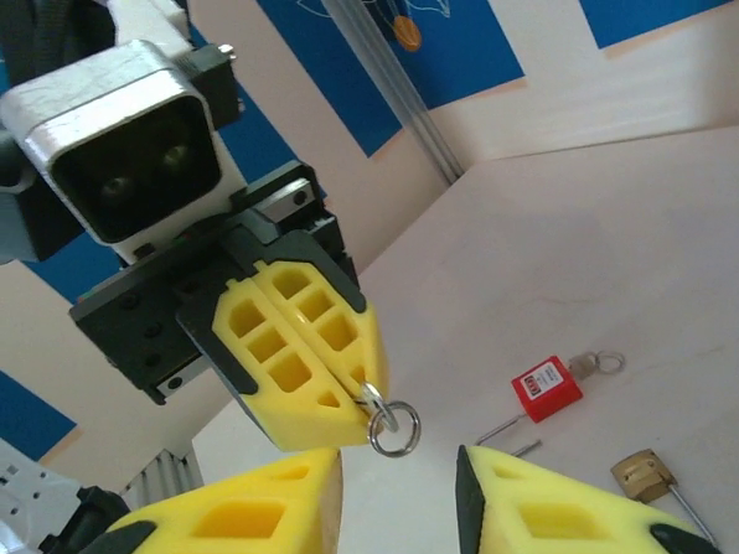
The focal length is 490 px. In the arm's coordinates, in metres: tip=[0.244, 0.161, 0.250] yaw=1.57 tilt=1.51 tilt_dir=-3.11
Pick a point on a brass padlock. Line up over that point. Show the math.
Brass padlock: pixel (641, 472)
Spot straight below the gripper: below the image
Error right in the image ≈ 0.033 m
Error up in the image ≈ 0.141 m
Image right, in the arm's axes = (cos(yaw), sin(yaw)) = (cos(1.57), sin(1.57)) = (0.001, 1.000)
Image up, in the arm's axes = (-sin(yaw), cos(yaw)) = (-1.000, 0.001)
Move = error right × image right + error up × image up = 0.033 × (0.001, 1.000) + 0.141 × (-1.000, 0.001) = (-0.141, 0.033) m
Target = tip + move = (0.244, 0.161) + (-0.141, 0.033) = (0.103, 0.194) m
Length of the move = √((-0.141)² + 0.033²) = 0.145 m
Already lined up (within 0.02 m)? 0.145 ≥ 0.02, so no
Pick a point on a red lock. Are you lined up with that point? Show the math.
Red lock: pixel (546, 387)
Spot straight below the gripper: below the image
Error right in the image ≈ -0.002 m
Error up in the image ≈ 0.236 m
Image right, in the arm's axes = (cos(yaw), sin(yaw)) = (cos(1.57), sin(1.57)) = (0.001, 1.000)
Image up, in the arm's axes = (-sin(yaw), cos(yaw)) = (-1.000, 0.001)
Move = error right × image right + error up × image up = -0.002 × (0.001, 1.000) + 0.236 × (-1.000, 0.001) = (-0.236, -0.002) m
Target = tip + move = (0.244, 0.161) + (-0.236, -0.002) = (0.008, 0.159) m
Length of the move = √((-0.236)² + (-0.002)²) = 0.236 m
Lined up (within 0.02 m)? 0.236 ≥ 0.02, so no
